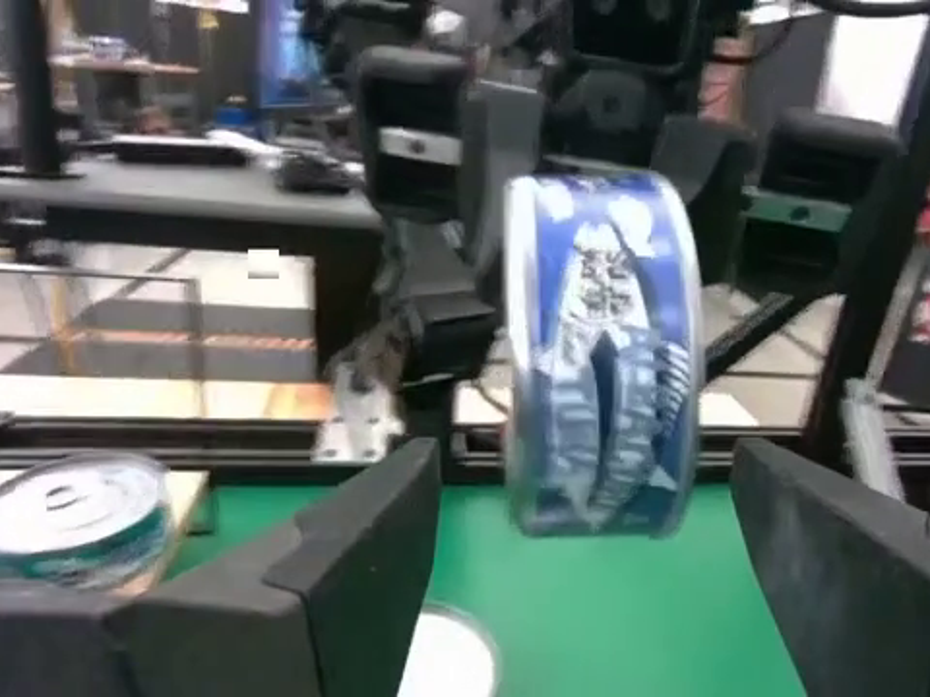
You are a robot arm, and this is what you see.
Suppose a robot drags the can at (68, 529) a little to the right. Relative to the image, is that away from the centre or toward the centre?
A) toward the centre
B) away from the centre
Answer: A
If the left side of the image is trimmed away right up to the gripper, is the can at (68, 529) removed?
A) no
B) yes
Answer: B
